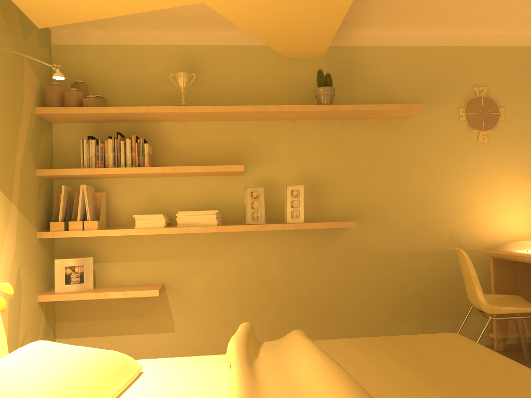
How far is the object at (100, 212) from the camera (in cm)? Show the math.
Opposite edges: (96, 192), (96, 230)
Actual size: about 25.5 cm
Size in pixels = 230 - 192 = 38 px
Focal length: about 460 px
Depth = focal length * actual size / size in pixels = 460 * 25.5 / 38 = 308.7 cm
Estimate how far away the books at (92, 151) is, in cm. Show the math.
Opposite edges: (91, 135), (91, 168)
Actual size: about 21.9 cm
Size in pixels = 168 - 135 = 33 px
Depth = focal length * actual size / size in pixels = 460 * 21.9 / 33 = 305.3 cm
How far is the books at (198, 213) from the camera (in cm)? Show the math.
Opposite edges: (176, 214), (219, 212)
Actual size: about 29.5 cm
Size in pixels = sqrt((219 - 176)^2 + (214 - 212)^2) = 43 px
Depth = focal length * actual size / size in pixels = 460 * 29.5 / 43 = 315.6 cm
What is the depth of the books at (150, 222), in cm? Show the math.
Opposite edges: (135, 221), (170, 221)
Actual size: about 23.9 cm
Size in pixels = 170 - 135 = 35 px
Depth = focal length * actual size / size in pixels = 460 * 23.9 / 35 = 314.1 cm
